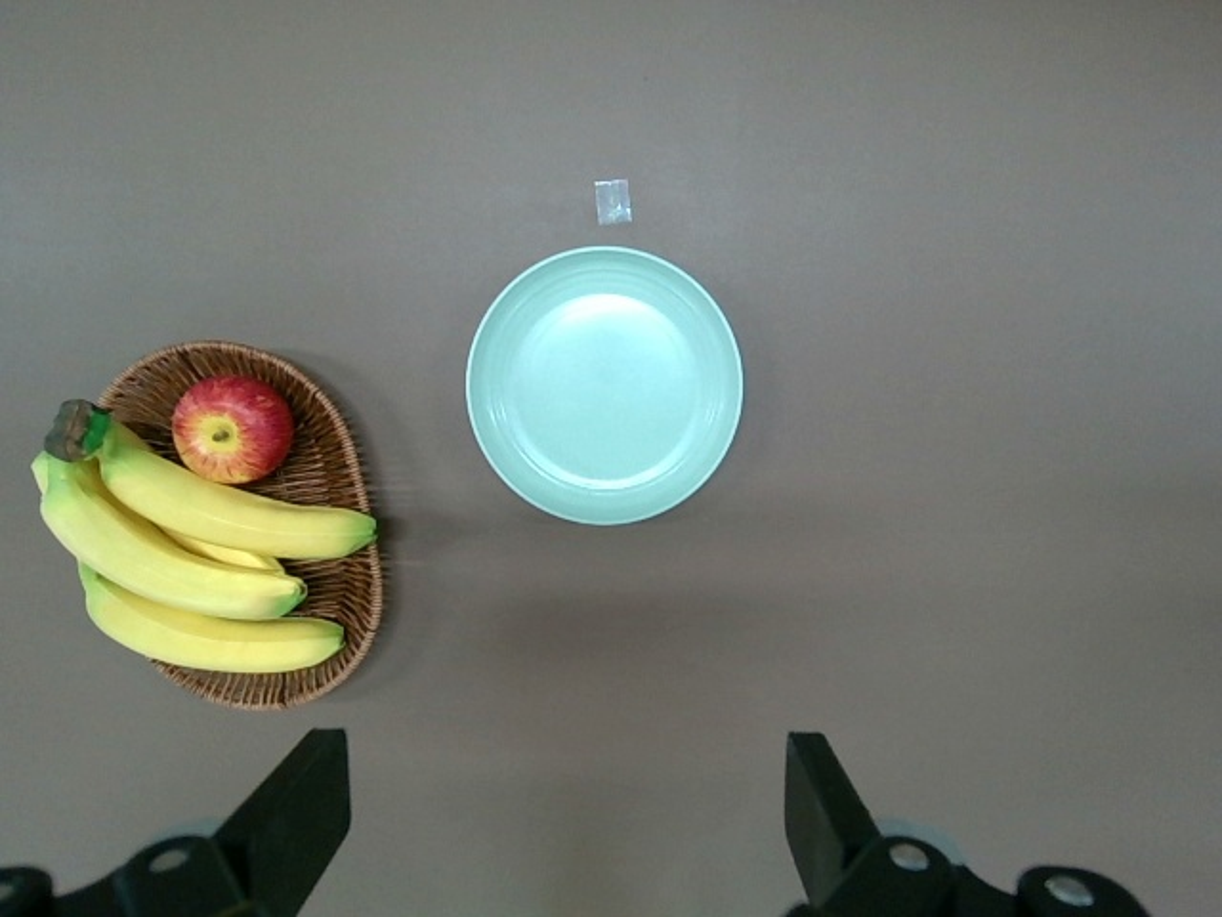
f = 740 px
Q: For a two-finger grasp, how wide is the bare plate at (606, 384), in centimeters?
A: About 19.7 cm.
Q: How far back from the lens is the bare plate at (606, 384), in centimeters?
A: About 54.5 cm.
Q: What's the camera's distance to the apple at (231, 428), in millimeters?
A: About 496 mm.
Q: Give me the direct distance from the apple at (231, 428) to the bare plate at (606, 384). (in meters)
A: About 0.259 m.
